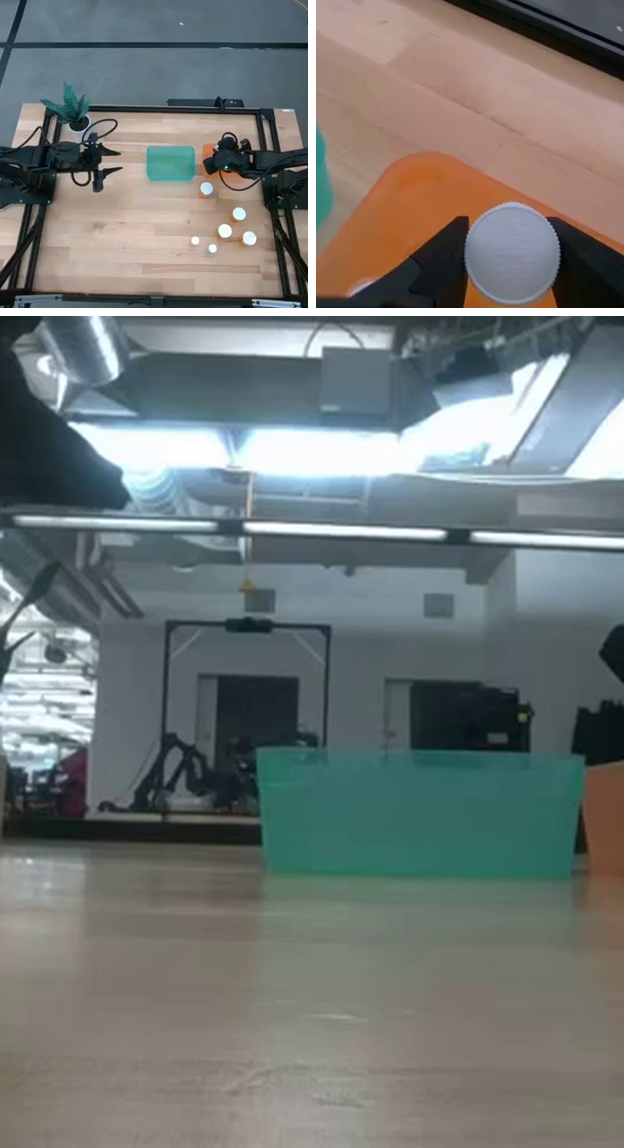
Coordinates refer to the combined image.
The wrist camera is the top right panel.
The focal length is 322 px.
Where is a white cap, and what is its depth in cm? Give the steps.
Pixel: (514, 246)
Edges: (485, 211), (539, 299)
Apparent size = √((539 - 485)² + (299 - 211)²) = 103 px
Real size ≈ 2.6 cm
Depth = focal length · real size / apparent size = 322 · 2.6 / 103 = 8.1 cm
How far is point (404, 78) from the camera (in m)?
0.239
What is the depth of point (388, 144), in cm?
20.8
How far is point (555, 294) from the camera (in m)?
0.093
